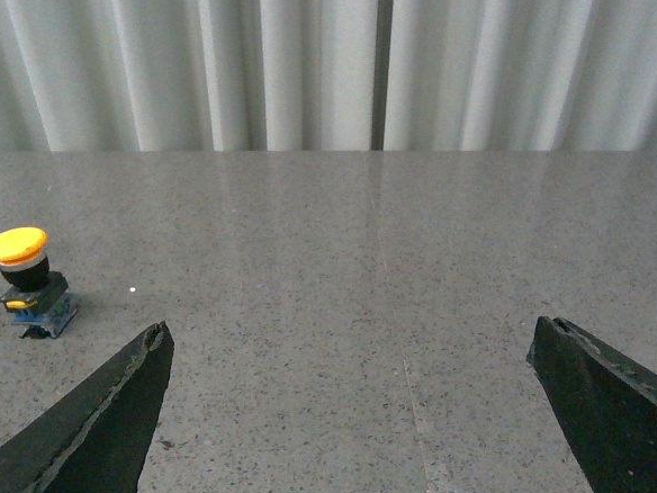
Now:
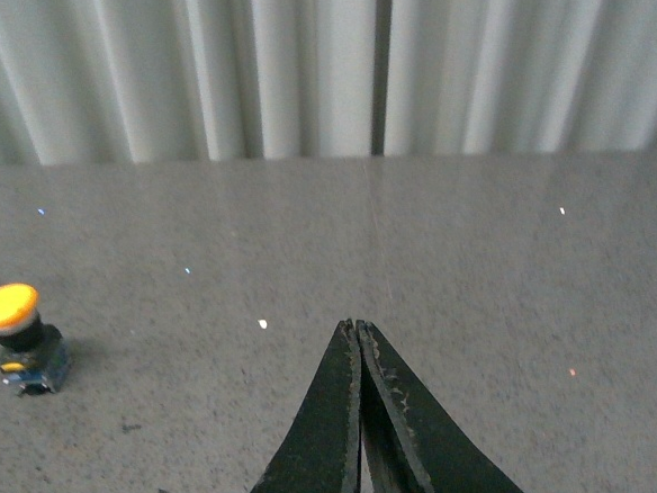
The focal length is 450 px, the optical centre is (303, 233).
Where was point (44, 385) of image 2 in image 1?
[45, 328]
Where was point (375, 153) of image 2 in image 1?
[375, 148]
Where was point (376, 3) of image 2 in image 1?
[377, 2]
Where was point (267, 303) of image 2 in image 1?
[264, 268]
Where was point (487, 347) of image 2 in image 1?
[478, 309]
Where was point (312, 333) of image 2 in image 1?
[307, 294]
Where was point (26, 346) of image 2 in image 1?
[31, 286]
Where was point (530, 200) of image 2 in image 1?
[524, 190]
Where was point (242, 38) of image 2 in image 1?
[249, 34]
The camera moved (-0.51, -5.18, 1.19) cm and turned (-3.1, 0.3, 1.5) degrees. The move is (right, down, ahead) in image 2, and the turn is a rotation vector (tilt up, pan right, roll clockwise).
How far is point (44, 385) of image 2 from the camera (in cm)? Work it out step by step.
In image 1: (45, 328)
Lens distortion: small
Without the rotation = (45, 328) rotated by (3.1, -0.3, -1.5) degrees = (47, 310)
Shift in y = 310 - 385 = -75 px
Pixels from centre = 310 - 233 = 77 px
Depth = (focal length × move down - pixels from centre × move ahead) / shift = (450 × (-5.18) - 77 × 1.19) / (-75) = (-2331 - 91.63) / (-75) = -2422.63 / (-75) = 32.3 cm
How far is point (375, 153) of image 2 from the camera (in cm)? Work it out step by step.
In image 1: (375, 148)
Lens distortion: small
Without the rotation = (375, 148) rotated by (3.1, -0.3, -1.5) degrees = (371, 121)
Shift in y = 121 - 153 = -32 px
Pixels from centre = 121 - 233 = -112 px
Depth = (focal length × move down - pixels from centre × move ahead) / shift = (450 × (-5.18) - (-112) × 1.19) / (-32) = (-2331 - (-133.28)) / (-32) = -2197.72 / (-32) = 68.7 cm
